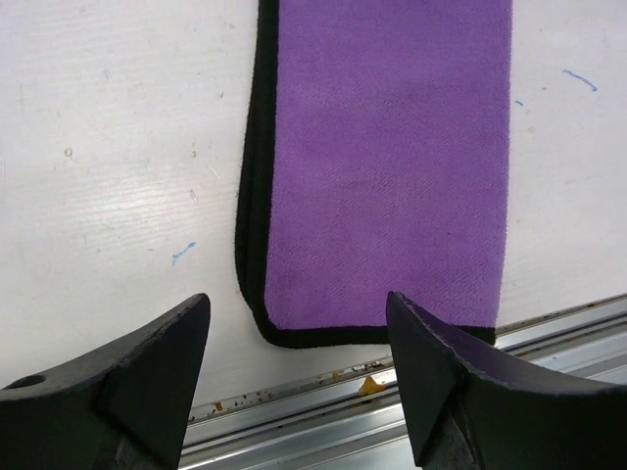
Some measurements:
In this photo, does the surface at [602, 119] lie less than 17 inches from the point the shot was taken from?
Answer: yes
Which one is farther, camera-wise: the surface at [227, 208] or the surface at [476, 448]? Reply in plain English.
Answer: The surface at [227, 208] is further.
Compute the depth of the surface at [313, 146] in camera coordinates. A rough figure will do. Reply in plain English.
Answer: Roughly 8 inches from the viewpoint.
